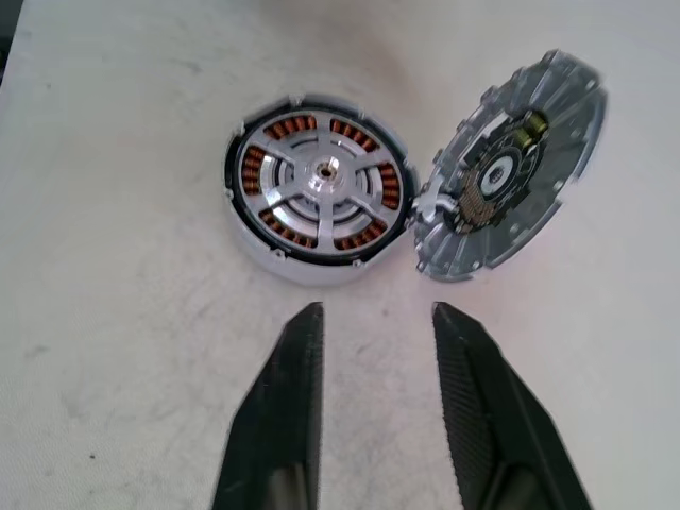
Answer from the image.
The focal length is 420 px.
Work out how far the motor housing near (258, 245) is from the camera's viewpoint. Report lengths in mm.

176

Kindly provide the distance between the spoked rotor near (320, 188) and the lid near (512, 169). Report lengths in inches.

3

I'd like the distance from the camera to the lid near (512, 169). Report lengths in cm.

15

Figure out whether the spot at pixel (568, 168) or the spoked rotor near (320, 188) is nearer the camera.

spot at pixel (568, 168)

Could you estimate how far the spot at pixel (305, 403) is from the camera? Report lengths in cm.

7

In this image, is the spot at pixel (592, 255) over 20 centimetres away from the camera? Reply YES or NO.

YES

